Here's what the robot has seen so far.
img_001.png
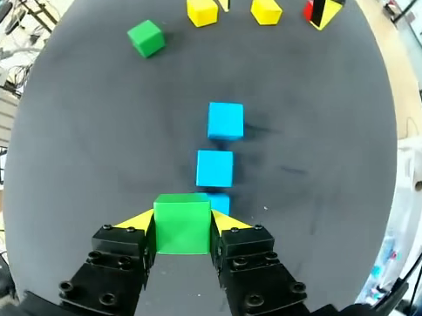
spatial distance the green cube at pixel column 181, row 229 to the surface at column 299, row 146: 16.1 cm
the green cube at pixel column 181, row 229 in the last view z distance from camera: 9.2 cm
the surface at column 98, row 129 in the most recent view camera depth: 17.8 cm
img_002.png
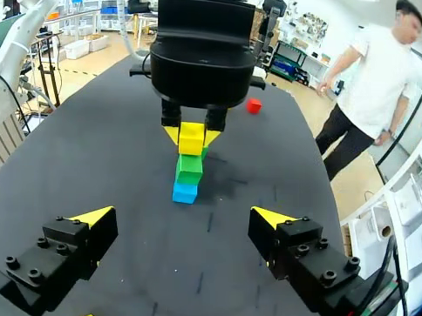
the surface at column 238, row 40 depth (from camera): 11.0 cm
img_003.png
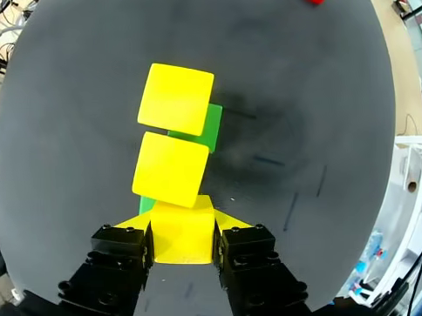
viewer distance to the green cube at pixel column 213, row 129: 9.9 cm
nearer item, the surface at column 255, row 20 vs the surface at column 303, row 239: the surface at column 255, row 20
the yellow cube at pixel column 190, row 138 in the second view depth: 22.2 cm
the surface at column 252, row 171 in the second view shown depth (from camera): 34.4 cm
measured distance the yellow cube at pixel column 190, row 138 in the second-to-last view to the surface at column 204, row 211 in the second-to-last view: 11.3 cm
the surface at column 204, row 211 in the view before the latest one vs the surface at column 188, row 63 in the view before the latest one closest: the surface at column 188, row 63 in the view before the latest one
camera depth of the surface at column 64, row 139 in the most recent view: 15.6 cm
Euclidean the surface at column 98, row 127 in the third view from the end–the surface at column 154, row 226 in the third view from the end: 14.9 cm
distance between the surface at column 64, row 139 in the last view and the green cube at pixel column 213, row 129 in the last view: 17.2 cm
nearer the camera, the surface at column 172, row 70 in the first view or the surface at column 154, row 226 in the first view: the surface at column 154, row 226 in the first view
